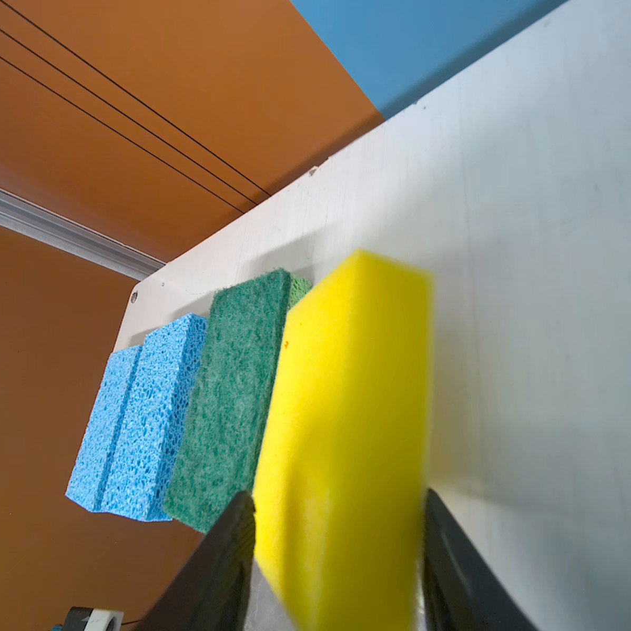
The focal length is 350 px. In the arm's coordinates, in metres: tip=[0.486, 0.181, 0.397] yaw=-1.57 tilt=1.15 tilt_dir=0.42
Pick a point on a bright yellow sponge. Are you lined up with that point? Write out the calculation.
Bright yellow sponge: at (315, 507)
Where the gripper would land if lowered vertically: (329, 508)
Gap right in the picture ≈ 0.010 m (as if seen from straight overhead; perspective puts the point's pixel left of the landing spot)
Gap up in the picture ≈ 0.000 m
Picture right, in the arm's axes = (cos(yaw), sin(yaw)) = (cos(-1.57), sin(-1.57)) = (0.001, -1.000)
Picture up, in the arm's axes = (-sin(yaw), cos(yaw)) = (1.000, 0.001)
Move = gap right · picture right + gap up · picture up = 0.010 · (0.001, -1.000) + 0.000 · (1.000, 0.001) = (0.000, -0.010) m
New position = tip + move = (0.486, 0.181) + (0.000, -0.010) = (0.486, 0.171) m
Length of the move = √(0.000² + (-0.010)²) = 0.010 m
Lined up (within 0.02 m)? 0.010 < 0.02, so yes
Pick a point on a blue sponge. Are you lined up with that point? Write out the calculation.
Blue sponge: at (151, 435)
Where the gripper would land if lowered vertically: (329, 508)
Gap right in the picture ≈ -0.174 m
Gap up in the picture ≈ 0.043 m
Picture right, in the arm's axes = (cos(yaw), sin(yaw)) = (cos(-1.57), sin(-1.57)) = (0.001, -1.000)
Picture up, in the arm's axes = (-sin(yaw), cos(yaw)) = (1.000, 0.001)
Move = gap right · picture right + gap up · picture up = -0.174 · (0.001, -1.000) + 0.043 · (1.000, 0.001) = (0.043, 0.174) m
New position = tip + move = (0.486, 0.181) + (0.043, 0.174) = (0.529, 0.355) m
Length of the move = √(0.043² + 0.174²) = 0.179 m
Lined up (within 0.02 m)? 0.179 ≥ 0.02, so no
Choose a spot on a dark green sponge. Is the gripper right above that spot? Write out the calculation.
Dark green sponge: at (231, 395)
Where the gripper would land if lowered vertically: (329, 508)
Gap right in the picture ≈ -0.079 m
Gap up in the picture ≈ 0.048 m
Picture right, in the arm's axes = (cos(yaw), sin(yaw)) = (cos(-1.57), sin(-1.57)) = (0.001, -1.000)
Picture up, in the arm's axes = (-sin(yaw), cos(yaw)) = (1.000, 0.001)
Move = gap right · picture right + gap up · picture up = -0.079 · (0.001, -1.000) + 0.048 · (1.000, 0.001) = (0.048, 0.079) m
New position = tip + move = (0.486, 0.181) + (0.048, 0.079) = (0.534, 0.260) m
Length of the move = √(0.048² + 0.079²) = 0.092 m
Lined up (within 0.02 m)? 0.092 ≥ 0.02, so no
